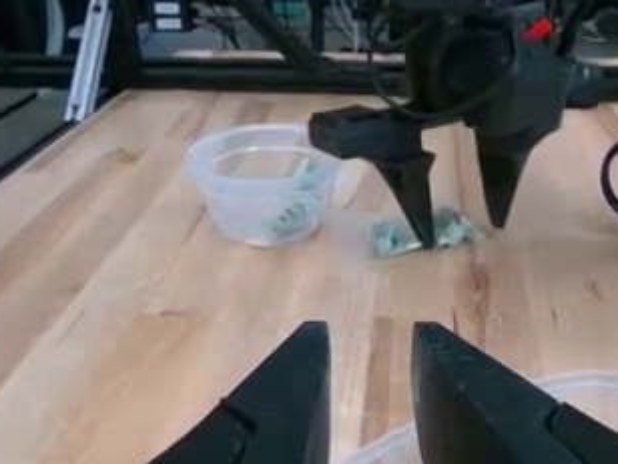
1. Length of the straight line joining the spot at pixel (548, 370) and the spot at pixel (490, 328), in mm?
42
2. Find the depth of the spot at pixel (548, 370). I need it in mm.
330
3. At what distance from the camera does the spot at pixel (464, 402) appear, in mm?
80
